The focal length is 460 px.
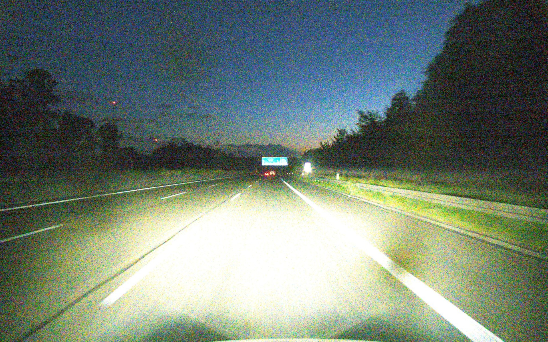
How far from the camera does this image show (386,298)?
5.54 meters

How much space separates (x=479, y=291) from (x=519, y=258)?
9.63ft

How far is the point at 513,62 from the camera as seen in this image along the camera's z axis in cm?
1953

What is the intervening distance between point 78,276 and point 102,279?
0.40m

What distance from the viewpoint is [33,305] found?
5078mm

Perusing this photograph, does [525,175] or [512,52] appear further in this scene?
[512,52]

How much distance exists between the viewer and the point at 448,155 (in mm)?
21463

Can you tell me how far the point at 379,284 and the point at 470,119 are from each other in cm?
1506

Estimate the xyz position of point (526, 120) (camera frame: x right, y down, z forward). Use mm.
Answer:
(8065, -1476, 15015)

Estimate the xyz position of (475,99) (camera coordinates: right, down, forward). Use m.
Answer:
(7.99, -2.67, 18.75)

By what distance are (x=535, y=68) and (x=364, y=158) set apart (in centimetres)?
2491

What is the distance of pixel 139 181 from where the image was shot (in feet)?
119

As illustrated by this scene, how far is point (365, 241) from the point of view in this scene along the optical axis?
33.2ft

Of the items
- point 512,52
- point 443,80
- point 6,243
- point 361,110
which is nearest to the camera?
point 6,243

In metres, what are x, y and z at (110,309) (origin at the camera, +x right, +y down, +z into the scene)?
(-1.79, 1.44, 4.91)

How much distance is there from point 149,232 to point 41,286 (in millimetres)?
5068

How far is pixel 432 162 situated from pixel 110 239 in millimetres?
17682

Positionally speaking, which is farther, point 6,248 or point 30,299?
point 6,248

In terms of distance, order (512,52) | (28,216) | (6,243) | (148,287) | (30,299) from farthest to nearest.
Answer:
1. (512,52)
2. (28,216)
3. (6,243)
4. (148,287)
5. (30,299)

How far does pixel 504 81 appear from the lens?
1863cm

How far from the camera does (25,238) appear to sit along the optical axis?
31.6 ft

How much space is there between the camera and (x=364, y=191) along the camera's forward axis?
2639 centimetres

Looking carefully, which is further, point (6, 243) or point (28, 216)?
point (28, 216)
